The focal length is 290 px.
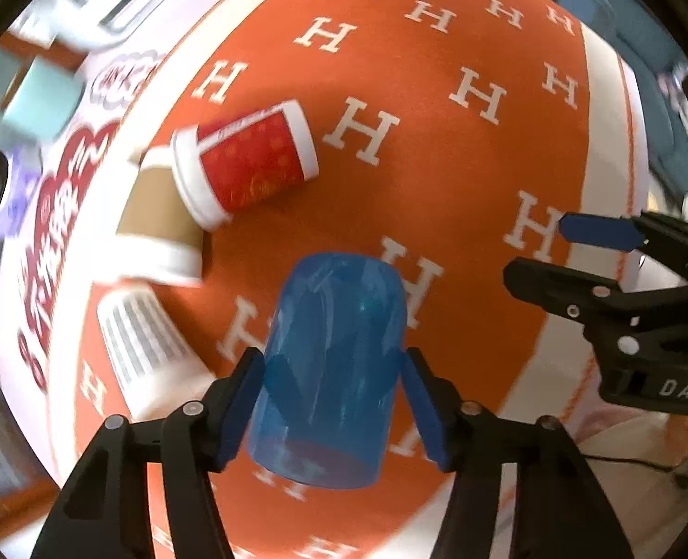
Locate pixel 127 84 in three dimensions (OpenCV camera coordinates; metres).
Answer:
(-0.274, -0.250, 0.219)

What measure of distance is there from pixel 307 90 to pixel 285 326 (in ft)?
0.632

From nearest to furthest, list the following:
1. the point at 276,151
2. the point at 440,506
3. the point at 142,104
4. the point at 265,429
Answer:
the point at 265,429 → the point at 276,151 → the point at 440,506 → the point at 142,104

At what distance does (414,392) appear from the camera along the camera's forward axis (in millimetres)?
103

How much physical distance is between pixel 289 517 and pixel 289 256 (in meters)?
0.239

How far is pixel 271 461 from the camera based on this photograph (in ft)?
0.344

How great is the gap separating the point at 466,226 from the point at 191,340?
227 millimetres

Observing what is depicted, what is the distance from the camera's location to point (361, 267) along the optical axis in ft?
0.415

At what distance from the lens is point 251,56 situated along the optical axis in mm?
203

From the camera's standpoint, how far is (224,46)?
206 millimetres

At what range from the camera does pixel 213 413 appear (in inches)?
2.95

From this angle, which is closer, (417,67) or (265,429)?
(265,429)

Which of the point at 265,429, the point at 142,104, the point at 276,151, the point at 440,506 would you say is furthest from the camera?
the point at 142,104

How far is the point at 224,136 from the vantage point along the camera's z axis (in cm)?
13.7

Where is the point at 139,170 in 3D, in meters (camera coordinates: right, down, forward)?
(-0.143, -0.076, 0.153)

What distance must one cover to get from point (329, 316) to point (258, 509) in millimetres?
230

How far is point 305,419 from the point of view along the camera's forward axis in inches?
4.13

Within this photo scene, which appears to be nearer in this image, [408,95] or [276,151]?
[276,151]

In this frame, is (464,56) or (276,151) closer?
(276,151)

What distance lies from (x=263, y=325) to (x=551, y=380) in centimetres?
23.9

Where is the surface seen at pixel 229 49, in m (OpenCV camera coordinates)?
(-0.115, -0.238, 0.206)

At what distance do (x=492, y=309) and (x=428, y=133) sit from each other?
0.459ft

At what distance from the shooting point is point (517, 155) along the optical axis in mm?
187
